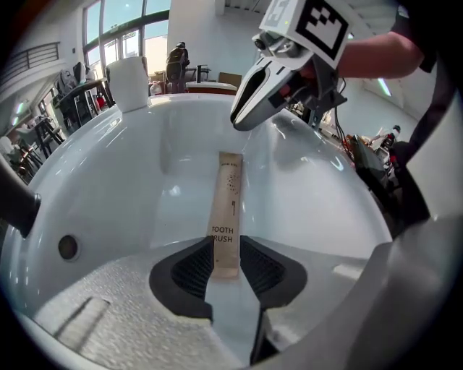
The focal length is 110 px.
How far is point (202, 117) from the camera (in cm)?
19.8
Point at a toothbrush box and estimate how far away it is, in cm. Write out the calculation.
Location: (229, 191)
Edges: (210, 215), (239, 216)
Apparent size = sqrt((239 - 210)**2 + (216 - 215)**2) = 29 px
Real size ~ 4.2 cm
Distance from the camera = focal length * real size / apparent size = 110 * 4.2 / 29 = 15.9 cm
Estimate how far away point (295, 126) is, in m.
0.158
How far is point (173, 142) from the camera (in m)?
0.203
